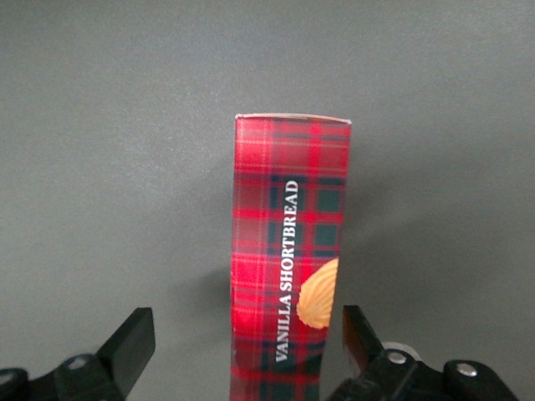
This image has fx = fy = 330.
(1) tool tip to the red cookie box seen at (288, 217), distance please
Solution: 7.0 cm
